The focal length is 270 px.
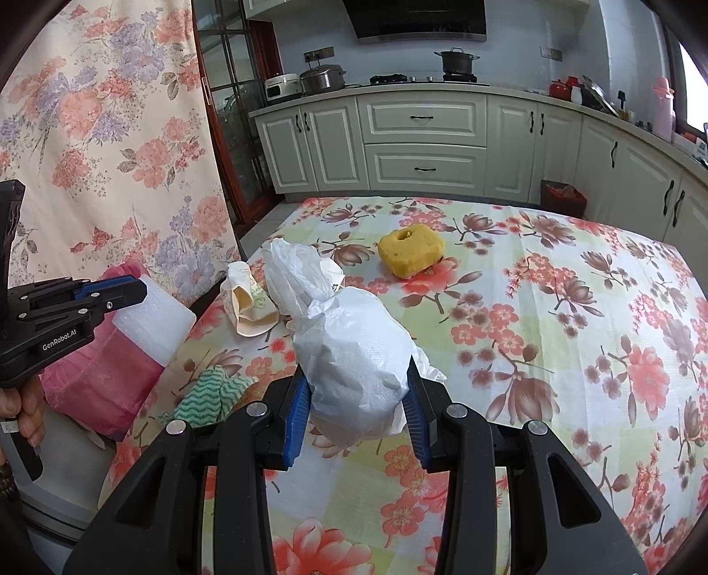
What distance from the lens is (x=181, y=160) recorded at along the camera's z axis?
19.25 inches

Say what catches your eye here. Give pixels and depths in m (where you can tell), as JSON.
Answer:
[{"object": "crumpled white plastic bag", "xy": [349, 354], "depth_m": 0.098}, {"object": "floral cloth", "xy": [552, 332], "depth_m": 0.213}, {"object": "foam sheet", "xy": [152, 325], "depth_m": 0.185}, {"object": "bin", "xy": [102, 380]}, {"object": "green-and-white rag", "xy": [212, 393], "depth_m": 0.197}]

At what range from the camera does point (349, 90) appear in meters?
1.267

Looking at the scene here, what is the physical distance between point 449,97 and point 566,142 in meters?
0.719

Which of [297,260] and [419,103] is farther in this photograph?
[419,103]

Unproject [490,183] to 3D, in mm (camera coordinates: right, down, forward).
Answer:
(805, -649, 1398)

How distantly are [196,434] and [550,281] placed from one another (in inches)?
13.40

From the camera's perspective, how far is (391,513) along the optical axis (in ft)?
0.452

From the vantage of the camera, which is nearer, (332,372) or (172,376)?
(332,372)

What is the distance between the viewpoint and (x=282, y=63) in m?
1.623

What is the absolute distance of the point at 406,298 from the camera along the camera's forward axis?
27.9cm

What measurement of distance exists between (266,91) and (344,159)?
2.796 feet

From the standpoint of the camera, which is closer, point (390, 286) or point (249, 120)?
point (390, 286)

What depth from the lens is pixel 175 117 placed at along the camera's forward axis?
0.429 metres

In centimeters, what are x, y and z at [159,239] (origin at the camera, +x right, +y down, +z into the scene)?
(-43.4, -11.6, 48.1)

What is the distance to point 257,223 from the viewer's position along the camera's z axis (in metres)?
1.911

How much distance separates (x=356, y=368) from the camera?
0.096m

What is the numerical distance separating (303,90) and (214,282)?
5.137ft
